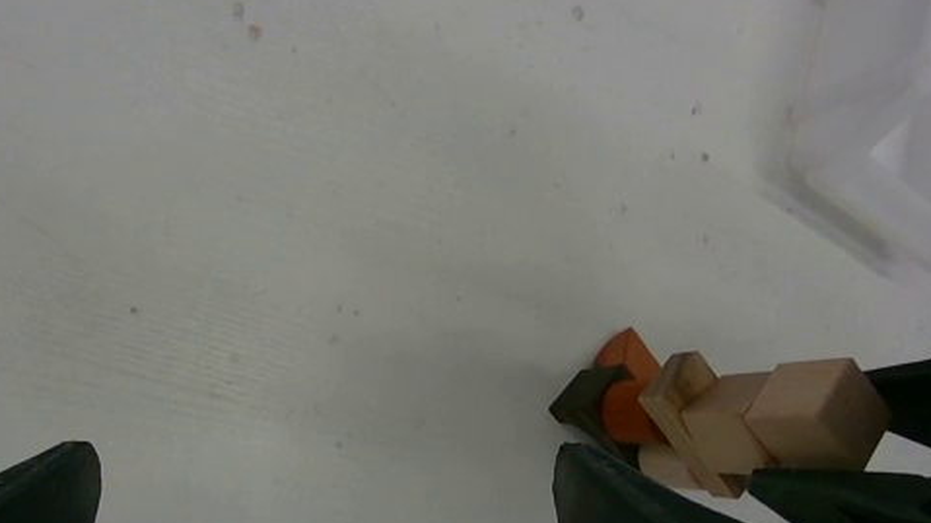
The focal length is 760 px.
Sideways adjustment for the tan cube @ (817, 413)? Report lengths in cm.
right: 16.8 cm
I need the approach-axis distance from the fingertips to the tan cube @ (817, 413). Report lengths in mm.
82 mm
